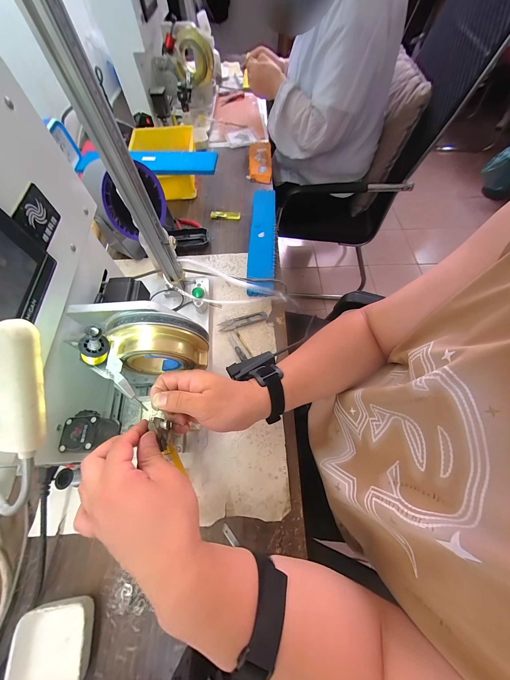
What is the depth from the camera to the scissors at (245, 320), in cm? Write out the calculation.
Opposite edges: (217, 329), (267, 314)
Actual span across the line of sight ≈ 10.8 cm
Apparent span = √((267 - 217)² + (329 - 314)²) = 52 px
Focal length ≈ 230 px
Distance = focal length × actual span / apparent span = 230 × 10.8 / 52 = 47.8 cm
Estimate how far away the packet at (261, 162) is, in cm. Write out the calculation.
Opposite edges: (260, 141), (260, 183)
Actual span across the line of sight ≈ 12.9 cm
Apparent span = 183 - 141 = 42 px
Distance = focal length × actual span / apparent span = 230 × 12.9 / 42 = 70.6 cm
